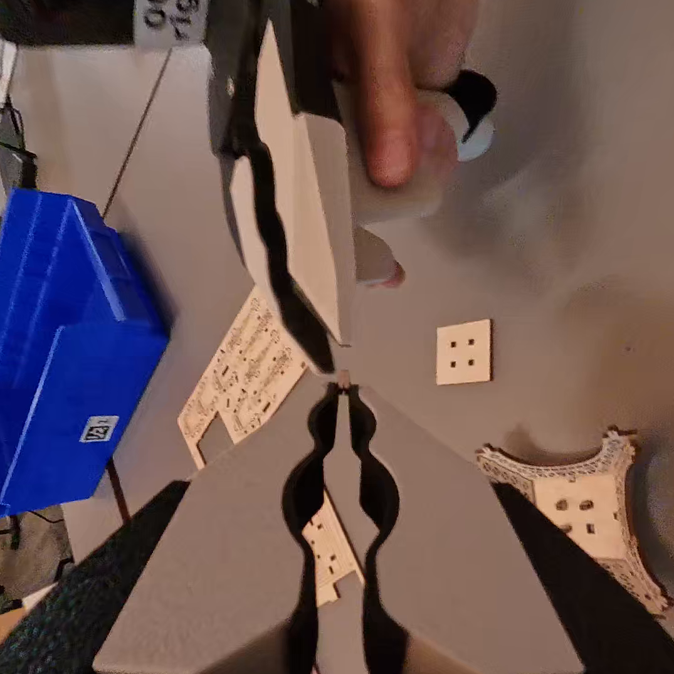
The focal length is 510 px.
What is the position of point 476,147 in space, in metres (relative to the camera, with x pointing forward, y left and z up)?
(0.267, -0.067, 0.086)

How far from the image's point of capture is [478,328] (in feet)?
0.90

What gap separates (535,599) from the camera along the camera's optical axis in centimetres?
6.7

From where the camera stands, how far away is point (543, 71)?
0.917 feet

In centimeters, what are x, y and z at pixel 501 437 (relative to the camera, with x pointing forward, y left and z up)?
(25.7, -8.6, -5.4)

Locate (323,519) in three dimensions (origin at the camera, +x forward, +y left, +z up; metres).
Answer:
(0.329, 0.009, -0.127)

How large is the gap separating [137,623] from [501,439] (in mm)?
224

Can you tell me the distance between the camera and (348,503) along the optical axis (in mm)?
319

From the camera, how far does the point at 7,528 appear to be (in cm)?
311.2

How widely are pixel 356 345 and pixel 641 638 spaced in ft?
0.92

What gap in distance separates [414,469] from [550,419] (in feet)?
0.56

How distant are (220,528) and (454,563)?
39mm

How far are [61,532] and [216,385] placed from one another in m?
2.81

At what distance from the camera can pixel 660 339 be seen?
0.22 meters

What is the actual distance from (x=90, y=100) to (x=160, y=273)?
315 millimetres

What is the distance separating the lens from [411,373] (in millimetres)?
303

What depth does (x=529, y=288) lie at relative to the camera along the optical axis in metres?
0.26

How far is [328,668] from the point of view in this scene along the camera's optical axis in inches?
12.10
